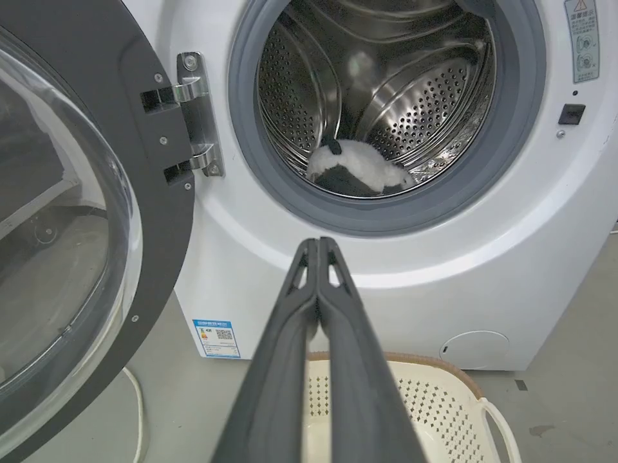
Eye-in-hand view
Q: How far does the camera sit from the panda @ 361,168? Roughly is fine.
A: From the viewpoint of this photo, the panda @ 361,168 is 0.54 meters away.
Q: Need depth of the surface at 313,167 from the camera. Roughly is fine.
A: In this image, the depth of the surface at 313,167 is roughly 0.54 meters.
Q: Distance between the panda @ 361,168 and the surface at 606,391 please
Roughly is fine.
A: In the real scene, the panda @ 361,168 and the surface at 606,391 are separated by 0.61 meters, point to point.
